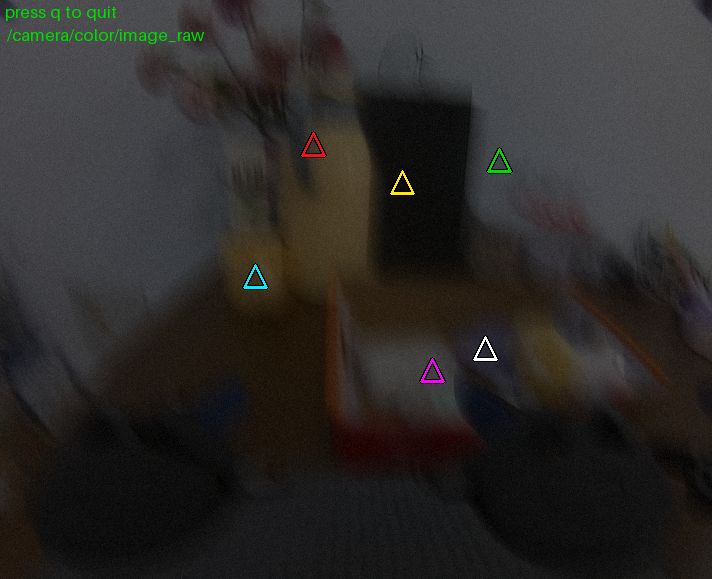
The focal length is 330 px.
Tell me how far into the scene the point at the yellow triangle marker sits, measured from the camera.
Roughly 0.552 metres.
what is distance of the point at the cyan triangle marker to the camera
Roughly 0.428 metres.
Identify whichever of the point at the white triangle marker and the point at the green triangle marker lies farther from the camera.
The point at the green triangle marker.
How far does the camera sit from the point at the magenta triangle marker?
Roughly 0.283 metres.
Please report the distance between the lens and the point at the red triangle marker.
Roughly 0.405 metres.
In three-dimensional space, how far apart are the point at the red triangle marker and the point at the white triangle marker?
Roughly 0.335 metres.
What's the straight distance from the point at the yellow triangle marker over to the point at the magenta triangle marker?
Roughly 0.377 metres.
